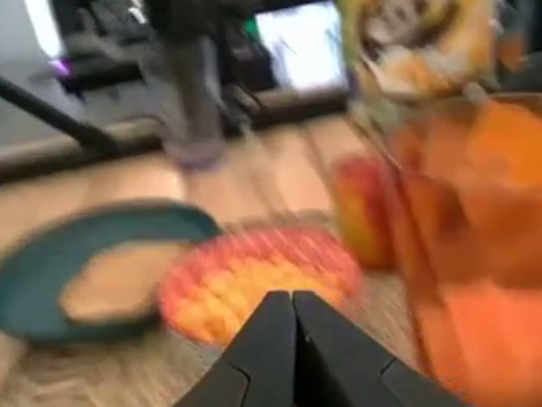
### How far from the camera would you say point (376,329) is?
approx. 35.1 centimetres

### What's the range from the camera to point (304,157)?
approx. 63.5 centimetres

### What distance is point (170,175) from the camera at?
approx. 65.6 centimetres

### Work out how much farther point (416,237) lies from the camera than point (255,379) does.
approx. 12.8 centimetres

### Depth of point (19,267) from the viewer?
approx. 45.5 centimetres

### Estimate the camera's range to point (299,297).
approx. 10.2 centimetres

